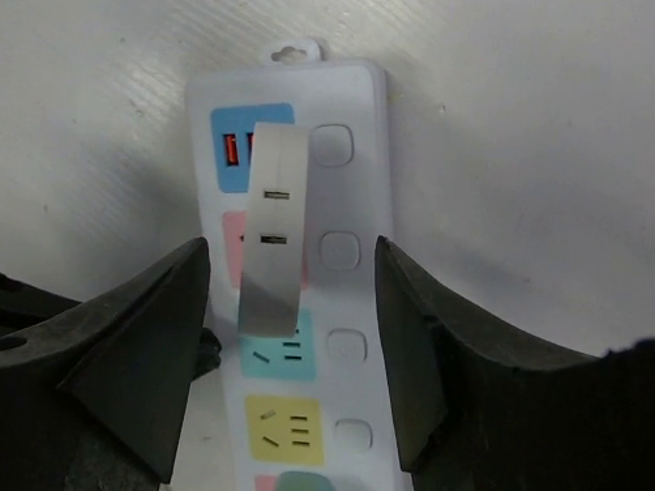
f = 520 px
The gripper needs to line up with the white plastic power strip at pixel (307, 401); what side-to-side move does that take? 0.005 metres to the right
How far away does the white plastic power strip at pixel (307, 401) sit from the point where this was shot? 0.219 metres
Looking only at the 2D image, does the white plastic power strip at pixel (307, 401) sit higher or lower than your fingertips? lower
